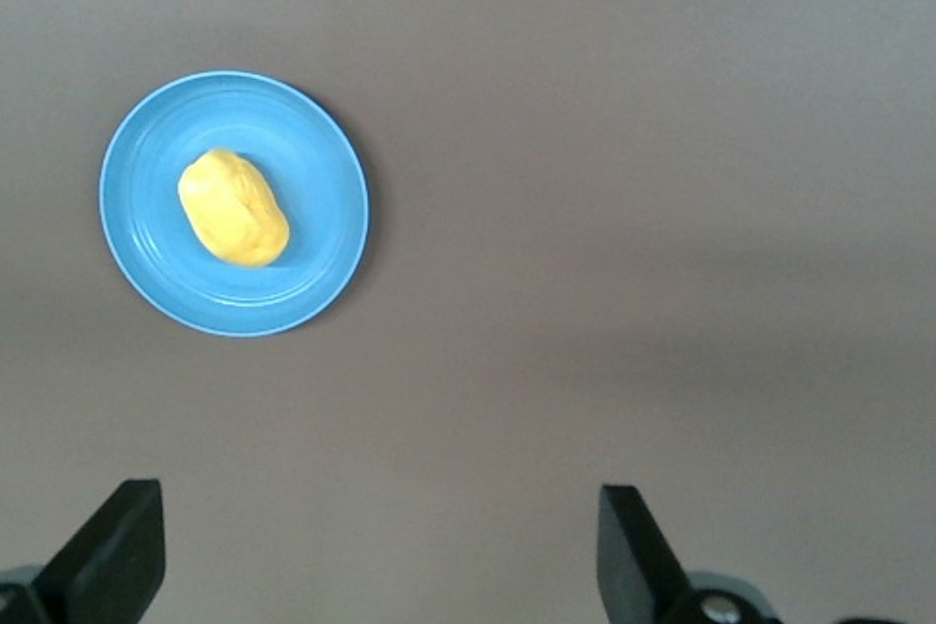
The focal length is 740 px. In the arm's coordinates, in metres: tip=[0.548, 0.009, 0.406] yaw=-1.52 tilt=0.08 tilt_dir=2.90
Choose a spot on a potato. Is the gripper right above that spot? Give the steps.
Potato: at (236, 205)
Where the gripper would land: (430, 204)
Gap right in the picture ≈ -0.133 m
Gap up in the picture ≈ 0.009 m
Picture right, in the arm's axes = (cos(yaw), sin(yaw)) = (cos(-1.52), sin(-1.52)) = (0.051, -0.999)
Picture up, in the arm's axes = (-sin(yaw), cos(yaw)) = (0.999, 0.051)
Move = gap right × picture right + gap up × picture up = -0.133 × (0.051, -0.999) + 0.009 × (0.999, 0.051) = (0.002, 0.133) m
Goal = tip + move = (0.548, 0.009) + (0.002, 0.133) = (0.550, 0.142) m
Distance to move = √(0.002² + 0.133²) = 0.133 m
Lined up (within 0.02 m)? 0.133 ≥ 0.02, so no
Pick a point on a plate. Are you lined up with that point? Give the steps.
Plate: at (322, 200)
Where the gripper would land: (430, 204)
Gap right in the picture ≈ -0.080 m
Gap up in the picture ≈ 0.005 m
Picture right, in the arm's axes = (cos(yaw), sin(yaw)) = (cos(-1.52), sin(-1.52)) = (0.051, -0.999)
Picture up, in the arm's axes = (-sin(yaw), cos(yaw)) = (0.999, 0.051)
Move = gap right × picture right + gap up × picture up = -0.080 × (0.051, -0.999) + 0.005 × (0.999, 0.051) = (0.001, 0.080) m
Goal = tip + move = (0.548, 0.009) + (0.001, 0.080) = (0.549, 0.089) m
Distance to move = √(0.001² + 0.080²) = 0.080 m
Lined up (within 0.02 m)? 0.080 ≥ 0.02, so no
